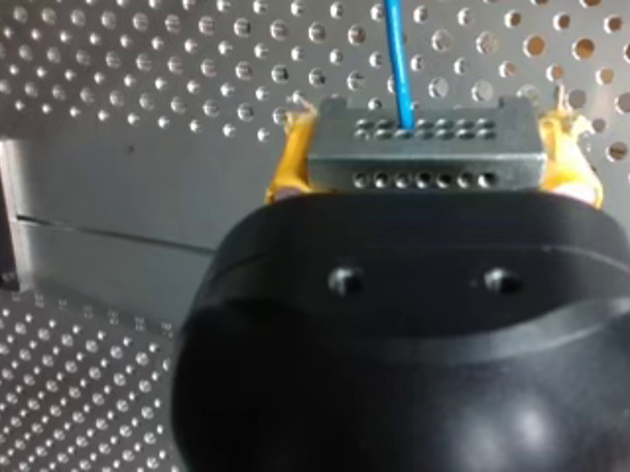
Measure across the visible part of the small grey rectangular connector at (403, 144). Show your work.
Actual size: about 4.7 cm
Edge pixels: (312, 144), (542, 144)
Apparent size = 542 - 312 = 230 px
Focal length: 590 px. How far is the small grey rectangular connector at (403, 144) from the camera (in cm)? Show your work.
Depth = focal length * actual size / apparent size = 590 * 4.7 / 230 = 12.1 cm
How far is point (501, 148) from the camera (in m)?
0.12
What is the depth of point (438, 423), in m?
0.07
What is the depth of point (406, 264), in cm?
7.8
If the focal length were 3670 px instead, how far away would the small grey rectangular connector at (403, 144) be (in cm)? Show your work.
Depth = focal length * actual size / apparent size = 3670 * 4.7 / 230 = 75.0 cm
